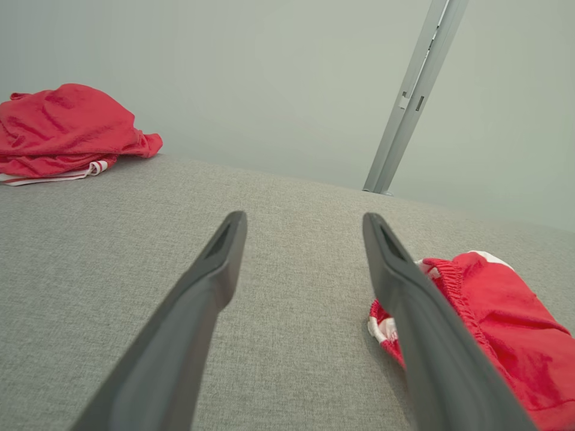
- distance from camera to point (x=10, y=26)? Tell me briefly.
- 23.2 inches or so.
- In this picture, how far from the camera is point (x=126, y=118)? Tell me briefly.
- 14.5 inches or so.
- Which of the two, point (x=501, y=182) or point (x=553, y=91), is further from the camera? Answer in a sentence.
- Point (x=501, y=182), it's more distant.
- Ranking point (x=512, y=287) and point (x=515, y=176) by distance from the camera, which comes out farther? Tell me briefly.
- Looks like point (x=515, y=176).
- Along the viewing direction, how far away is point (x=179, y=267)? Answer in a sentence.
- The depth is 10.0 inches.
